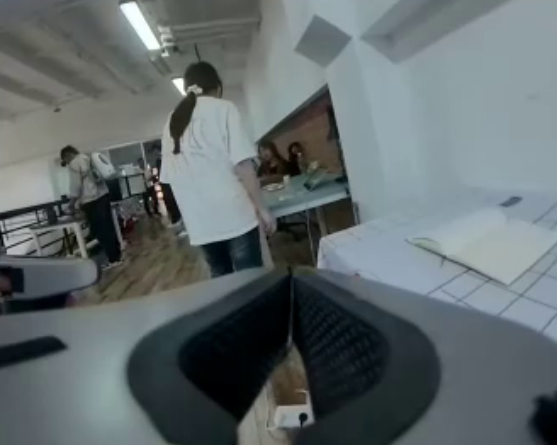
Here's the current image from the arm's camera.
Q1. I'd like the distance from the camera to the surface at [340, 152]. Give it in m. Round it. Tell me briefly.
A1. That's 1.6m.

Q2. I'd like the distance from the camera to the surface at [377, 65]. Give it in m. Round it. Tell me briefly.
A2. That's 0.9m.

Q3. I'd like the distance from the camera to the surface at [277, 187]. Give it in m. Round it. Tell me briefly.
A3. That's 2.0m.

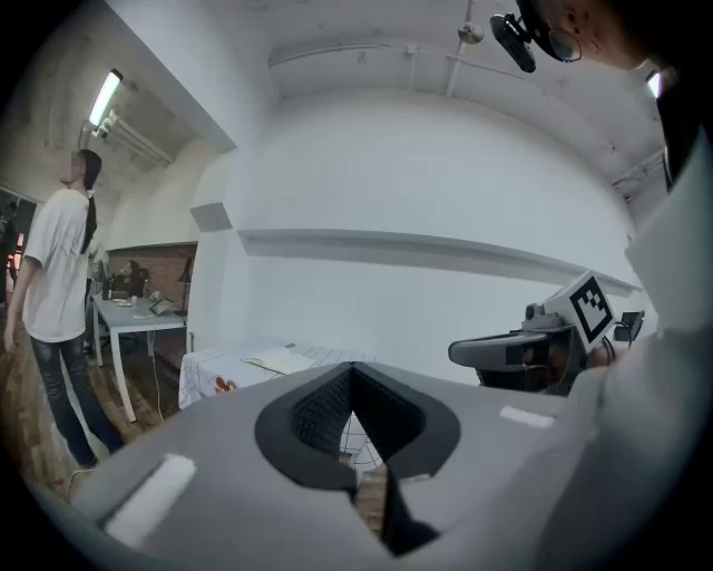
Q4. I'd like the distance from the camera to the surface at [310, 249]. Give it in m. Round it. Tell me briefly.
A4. That's 1.1m.

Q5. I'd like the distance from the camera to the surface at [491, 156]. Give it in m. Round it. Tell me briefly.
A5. That's 0.9m.

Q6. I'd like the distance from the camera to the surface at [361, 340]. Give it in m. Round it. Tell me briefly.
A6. That's 1.0m.

